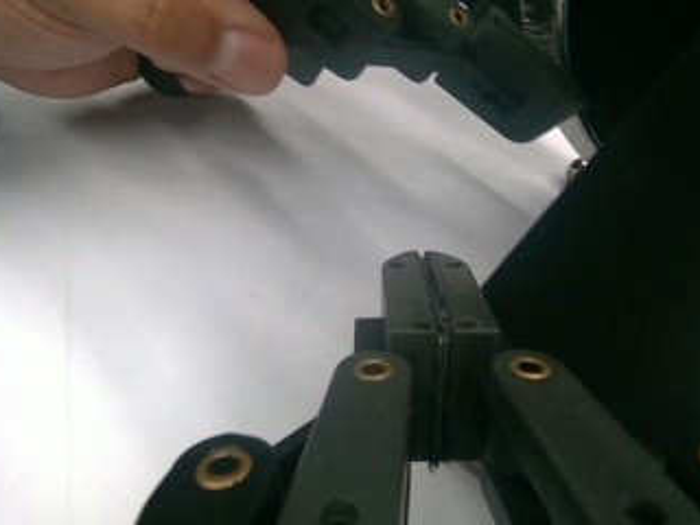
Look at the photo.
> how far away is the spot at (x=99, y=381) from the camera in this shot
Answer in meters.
0.130 m
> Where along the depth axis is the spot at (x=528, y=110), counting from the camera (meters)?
0.134 m
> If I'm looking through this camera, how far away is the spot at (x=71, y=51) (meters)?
0.141 m
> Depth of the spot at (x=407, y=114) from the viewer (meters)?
0.200 m
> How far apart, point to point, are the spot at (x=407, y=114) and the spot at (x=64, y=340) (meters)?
0.148 m
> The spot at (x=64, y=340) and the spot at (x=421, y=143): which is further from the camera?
The spot at (x=421, y=143)
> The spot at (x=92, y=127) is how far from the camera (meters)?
0.191 m
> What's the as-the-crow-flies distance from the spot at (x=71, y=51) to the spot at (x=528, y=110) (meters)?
0.133 m
